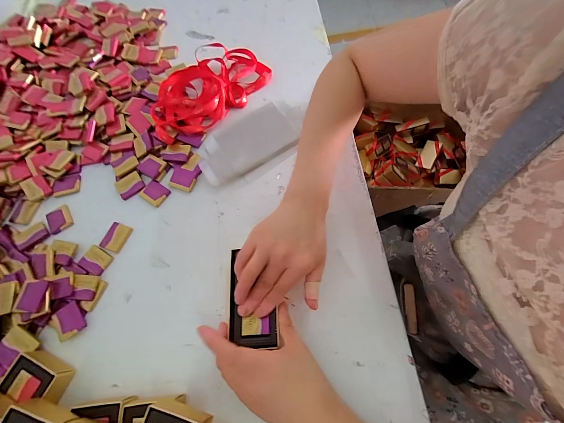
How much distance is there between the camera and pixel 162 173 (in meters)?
0.415

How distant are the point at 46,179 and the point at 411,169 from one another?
3.354ft

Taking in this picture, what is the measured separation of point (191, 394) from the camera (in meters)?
0.295

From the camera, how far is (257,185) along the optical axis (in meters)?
0.400

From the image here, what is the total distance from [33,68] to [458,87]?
2.479ft

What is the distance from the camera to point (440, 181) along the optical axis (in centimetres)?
99.4

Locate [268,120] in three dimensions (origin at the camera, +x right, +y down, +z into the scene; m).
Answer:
(-0.022, -0.152, 0.438)

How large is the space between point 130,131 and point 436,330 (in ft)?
1.949

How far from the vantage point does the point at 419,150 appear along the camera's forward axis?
3.445ft

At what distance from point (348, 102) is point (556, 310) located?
0.887 ft

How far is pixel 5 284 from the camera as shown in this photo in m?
0.341

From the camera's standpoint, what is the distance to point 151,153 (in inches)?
16.86

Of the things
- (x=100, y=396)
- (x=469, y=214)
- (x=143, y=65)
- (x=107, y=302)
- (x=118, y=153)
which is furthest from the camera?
(x=143, y=65)

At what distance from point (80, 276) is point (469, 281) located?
466mm

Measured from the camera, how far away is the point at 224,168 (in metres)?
0.402

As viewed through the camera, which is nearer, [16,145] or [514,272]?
[514,272]

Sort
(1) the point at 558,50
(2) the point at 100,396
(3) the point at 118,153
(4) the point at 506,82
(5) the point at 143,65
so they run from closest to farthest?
(1) the point at 558,50, (4) the point at 506,82, (2) the point at 100,396, (3) the point at 118,153, (5) the point at 143,65

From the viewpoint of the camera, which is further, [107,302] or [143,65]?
[143,65]

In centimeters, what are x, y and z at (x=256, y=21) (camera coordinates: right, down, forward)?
(-5.8, -43.7, 60.3)

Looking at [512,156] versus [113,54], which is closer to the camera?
[512,156]

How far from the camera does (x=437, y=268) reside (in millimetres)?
309

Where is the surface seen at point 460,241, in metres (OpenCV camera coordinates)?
(0.180, 0.030, 0.265)
